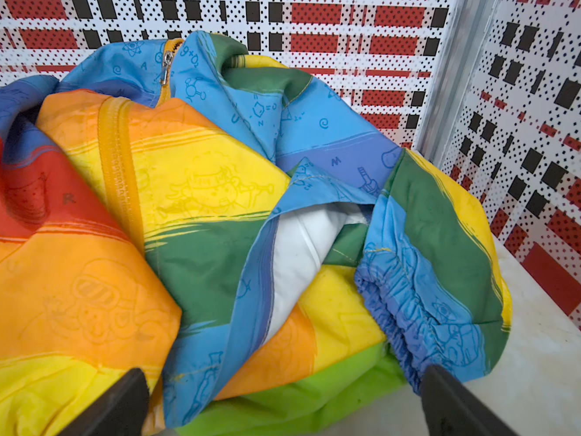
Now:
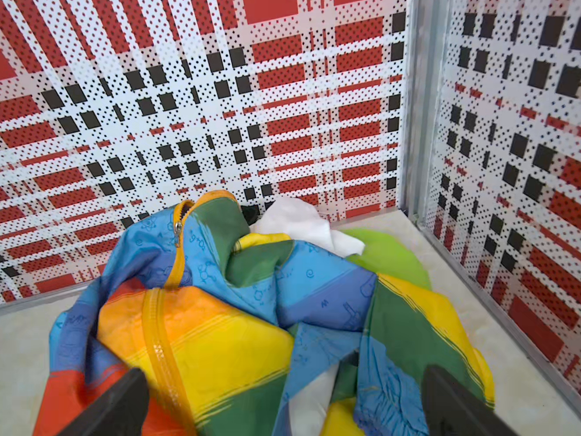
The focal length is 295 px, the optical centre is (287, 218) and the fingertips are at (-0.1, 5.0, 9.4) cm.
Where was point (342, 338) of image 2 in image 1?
[355, 190]
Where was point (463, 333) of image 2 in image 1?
[491, 239]
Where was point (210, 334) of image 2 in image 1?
[186, 147]
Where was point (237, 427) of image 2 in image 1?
[201, 258]
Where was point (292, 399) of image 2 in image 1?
[283, 221]
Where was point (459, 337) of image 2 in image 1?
[487, 239]
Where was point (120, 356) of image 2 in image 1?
[60, 145]
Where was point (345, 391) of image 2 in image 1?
[346, 254]
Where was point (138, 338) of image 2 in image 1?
[89, 129]
